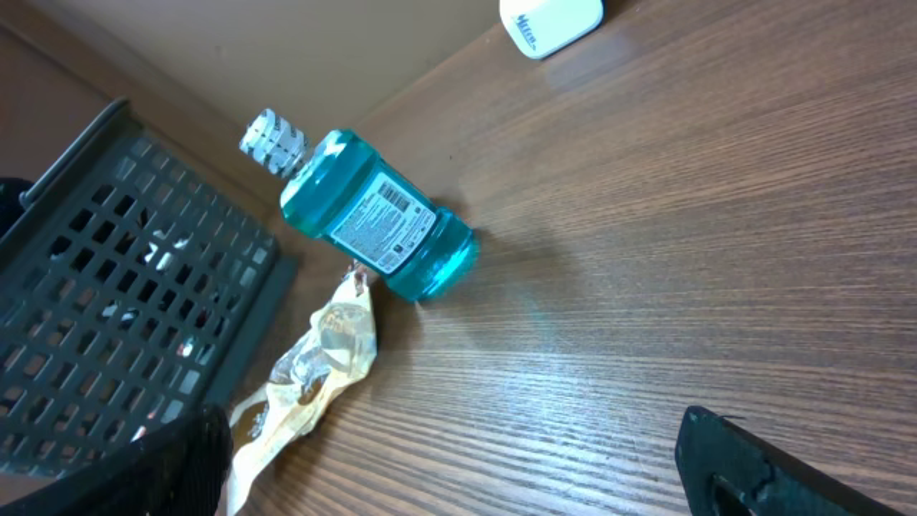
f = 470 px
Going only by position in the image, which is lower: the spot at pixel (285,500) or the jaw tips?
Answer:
The spot at pixel (285,500)
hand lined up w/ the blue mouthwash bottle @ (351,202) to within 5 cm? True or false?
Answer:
False
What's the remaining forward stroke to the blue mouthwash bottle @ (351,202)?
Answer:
Around 23.1 cm
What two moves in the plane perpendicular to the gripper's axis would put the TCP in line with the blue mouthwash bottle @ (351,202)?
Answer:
Left: 7.1 cm, down: 2.7 cm
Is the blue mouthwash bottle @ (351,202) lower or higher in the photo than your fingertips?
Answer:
Higher
